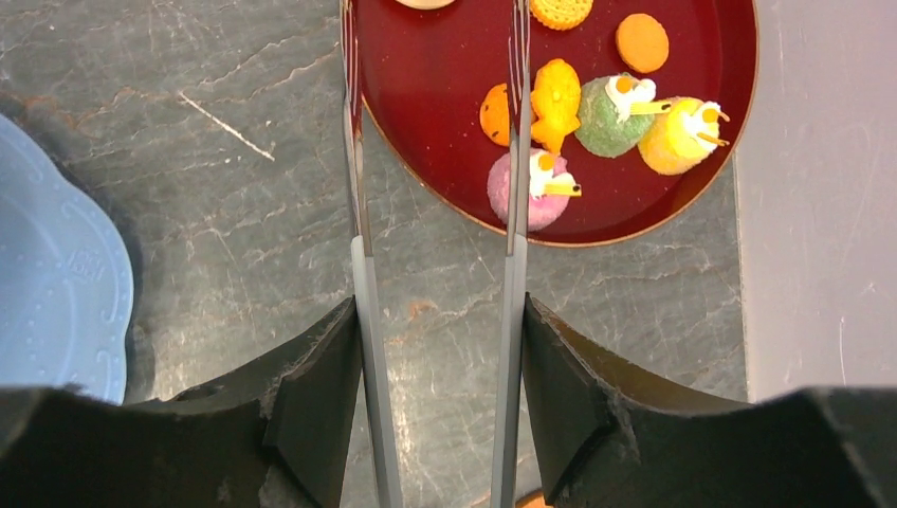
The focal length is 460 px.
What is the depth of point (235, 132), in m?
0.29
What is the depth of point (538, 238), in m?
0.30
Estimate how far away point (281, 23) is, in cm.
29.4
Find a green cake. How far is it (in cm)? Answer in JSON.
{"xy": [608, 138], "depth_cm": 31.1}
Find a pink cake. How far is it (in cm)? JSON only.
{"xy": [546, 206], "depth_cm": 29.3}
